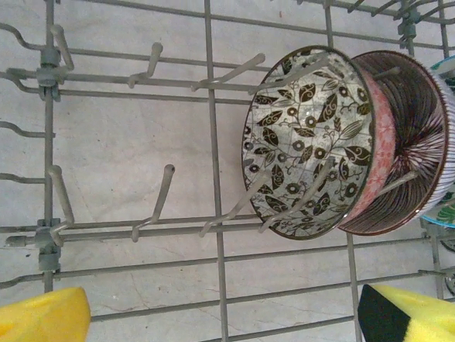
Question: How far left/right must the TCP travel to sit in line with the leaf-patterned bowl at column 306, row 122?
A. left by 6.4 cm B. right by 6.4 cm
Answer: B. right by 6.4 cm

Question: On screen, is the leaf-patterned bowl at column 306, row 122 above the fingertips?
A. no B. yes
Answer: B. yes

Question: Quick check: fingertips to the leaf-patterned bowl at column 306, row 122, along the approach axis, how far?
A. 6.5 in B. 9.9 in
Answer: A. 6.5 in

